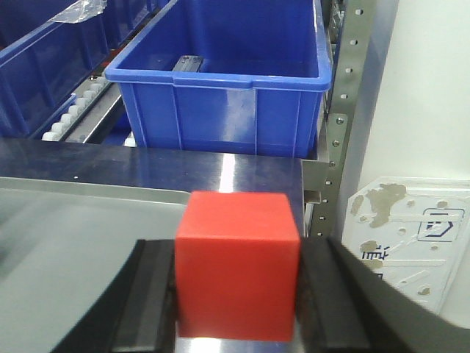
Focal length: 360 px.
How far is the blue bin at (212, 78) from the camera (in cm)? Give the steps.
True span ~ 33.1 cm
Endpoints: (108, 78), (330, 78)
Span in pixels = 330 - 108 = 222 px
Depth = focal length * true span / span in pixels = 360 * 33.1 / 222 = 53.7 cm
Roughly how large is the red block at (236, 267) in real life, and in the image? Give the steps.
True span ~ 4.3 cm
Endpoints: (233, 338), (240, 192)
Span in pixels = sqrt((240 - 233)**2 + (338 - 192)**2) = 146 px
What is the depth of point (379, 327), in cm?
7.1
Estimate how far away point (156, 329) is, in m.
0.077
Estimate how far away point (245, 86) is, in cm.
53.3
